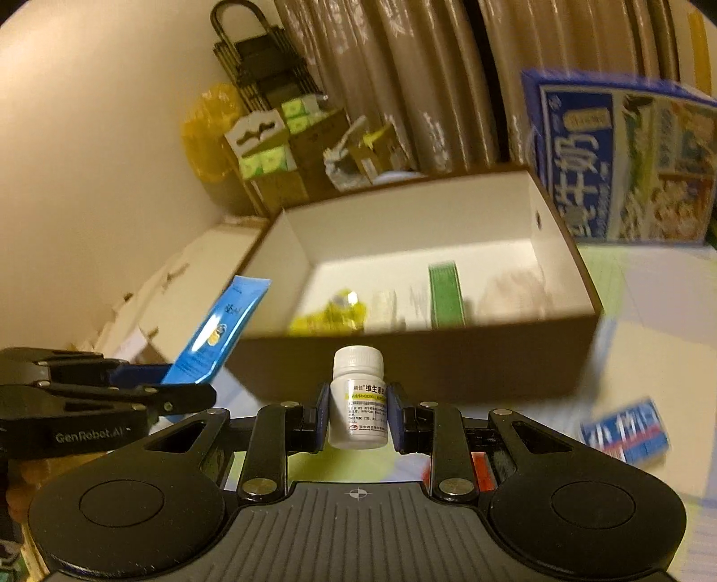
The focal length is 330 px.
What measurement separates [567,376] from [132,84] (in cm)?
188.8

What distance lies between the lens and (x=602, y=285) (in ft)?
1.08

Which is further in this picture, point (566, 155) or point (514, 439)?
point (566, 155)

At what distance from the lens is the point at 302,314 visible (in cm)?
46.0

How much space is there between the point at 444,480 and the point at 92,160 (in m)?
1.78

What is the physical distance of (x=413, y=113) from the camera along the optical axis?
1.50 meters

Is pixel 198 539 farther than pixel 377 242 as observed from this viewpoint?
No

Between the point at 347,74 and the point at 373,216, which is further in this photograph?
the point at 347,74

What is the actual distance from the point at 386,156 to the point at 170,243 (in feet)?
3.94

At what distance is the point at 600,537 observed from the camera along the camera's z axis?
3.5cm

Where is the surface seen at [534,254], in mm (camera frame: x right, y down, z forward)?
(233, -72, 397)

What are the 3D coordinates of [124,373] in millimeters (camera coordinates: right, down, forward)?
(-156, 43, 182)

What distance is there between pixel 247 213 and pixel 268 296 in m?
1.40

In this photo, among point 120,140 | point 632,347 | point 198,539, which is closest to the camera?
point 198,539

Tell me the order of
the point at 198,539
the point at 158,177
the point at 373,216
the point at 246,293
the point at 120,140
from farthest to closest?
the point at 158,177 > the point at 120,140 > the point at 373,216 > the point at 246,293 > the point at 198,539

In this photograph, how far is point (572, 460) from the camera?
0.06 m

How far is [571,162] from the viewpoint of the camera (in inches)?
12.18

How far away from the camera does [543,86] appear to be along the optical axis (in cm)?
25.6

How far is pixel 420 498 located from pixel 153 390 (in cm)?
15.9

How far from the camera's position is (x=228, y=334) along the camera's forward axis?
0.703ft

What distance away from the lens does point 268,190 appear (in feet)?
4.22

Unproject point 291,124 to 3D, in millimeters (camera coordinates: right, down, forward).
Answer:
(-310, -861, 1367)

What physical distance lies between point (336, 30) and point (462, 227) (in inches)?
64.21
